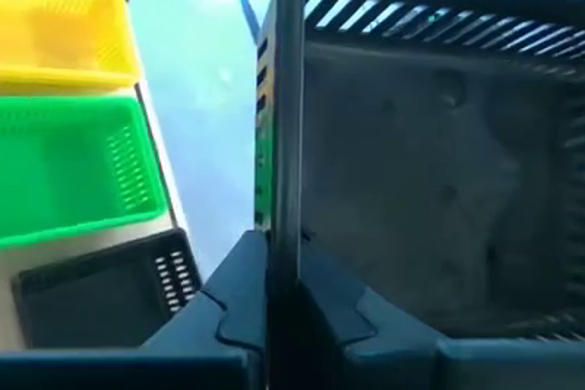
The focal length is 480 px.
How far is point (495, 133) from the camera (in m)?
0.224
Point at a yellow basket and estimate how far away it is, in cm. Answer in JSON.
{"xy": [40, 12], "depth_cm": 51.2}
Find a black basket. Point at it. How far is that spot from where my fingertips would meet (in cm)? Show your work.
Where the fingertips would meet: pixel (271, 251), depth: about 10.9 cm
Black basket: pixel (98, 300), depth: about 42.7 cm
Forward = object depth - fingertip depth = 42.7 - 10.9 = 31.8 cm
Right of the fingertips: about -12.4 cm
Down from the fingertips: about 9.9 cm
Straight-line distance = sqrt(forward^2 + right^2 + down^2) = sqrt(31.8^2 + (-12.4)^2 + 9.9^2) = 35.5 cm
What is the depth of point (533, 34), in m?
0.206
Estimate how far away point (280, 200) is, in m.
0.092
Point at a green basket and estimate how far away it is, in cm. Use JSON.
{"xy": [63, 181], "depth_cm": 45.0}
